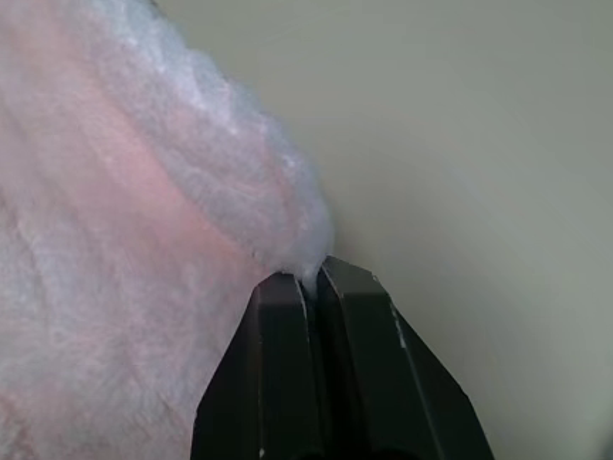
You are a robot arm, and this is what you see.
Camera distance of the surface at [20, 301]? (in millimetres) around 99 millimetres
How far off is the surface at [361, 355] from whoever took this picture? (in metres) around 0.066 metres
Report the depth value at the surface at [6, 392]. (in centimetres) around 9.2 centimetres
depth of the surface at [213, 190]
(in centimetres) around 10.4 centimetres
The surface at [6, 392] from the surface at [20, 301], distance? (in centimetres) around 1.7 centimetres
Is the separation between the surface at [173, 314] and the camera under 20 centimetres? yes
